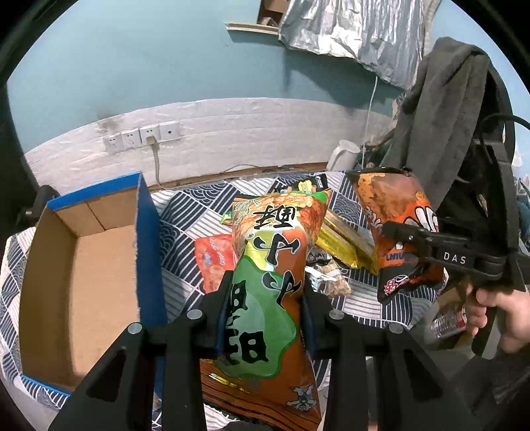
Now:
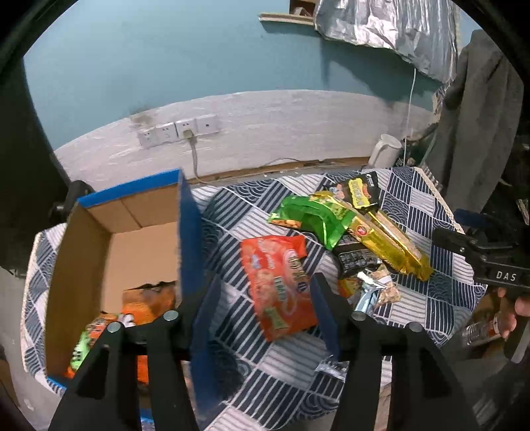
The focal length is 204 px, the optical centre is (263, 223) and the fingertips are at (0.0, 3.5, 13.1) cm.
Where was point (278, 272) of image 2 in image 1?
[228, 267]
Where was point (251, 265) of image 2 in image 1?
[204, 262]
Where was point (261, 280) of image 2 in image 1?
[213, 275]
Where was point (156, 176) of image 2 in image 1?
[119, 179]
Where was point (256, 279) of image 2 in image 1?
[208, 275]
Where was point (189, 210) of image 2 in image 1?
[148, 212]
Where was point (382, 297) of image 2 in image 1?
[331, 290]
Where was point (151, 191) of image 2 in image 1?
[113, 194]
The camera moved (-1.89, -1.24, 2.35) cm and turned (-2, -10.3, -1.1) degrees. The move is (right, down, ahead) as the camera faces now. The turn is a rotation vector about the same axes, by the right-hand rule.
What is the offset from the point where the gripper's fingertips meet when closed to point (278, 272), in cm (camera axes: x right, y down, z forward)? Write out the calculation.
Match in image 1: (228, 267)
Lens distortion: too large to triangulate
Depth ≈ 26.9 cm
Right of the camera = (x − centre x) × depth ÷ focal length = (278 − 263) × 26.9 ÷ 204 = 2.0 cm
Down from the camera = (y − centre y) × depth ÷ focal length = (272 − 223) × 26.9 ÷ 204 = 6.5 cm
From the fingertips = (right, down, depth) − fingertips = (2.0, 6.5, 26.9) − (0.0, 3.5, 13.1) = (2.0, 3.0, 13.8) cm
If I closed now, would that point be between the fingertips? no
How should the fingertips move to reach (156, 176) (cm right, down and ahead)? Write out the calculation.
Match in image 1: (119, 179)
Lens distortion: too large to triangulate
Depth ≈ 25.9 cm
Right of the camera ≈ -15.4 cm
Down from the camera ≈ -6.8 cm
From the fingertips = (right, down, depth) − fingertips = (-15.4, -6.8, 25.9) − (0.0, 3.5, 13.1) = (-15.4, -10.3, 12.8) cm
If I closed now, would that point be between the fingertips? no
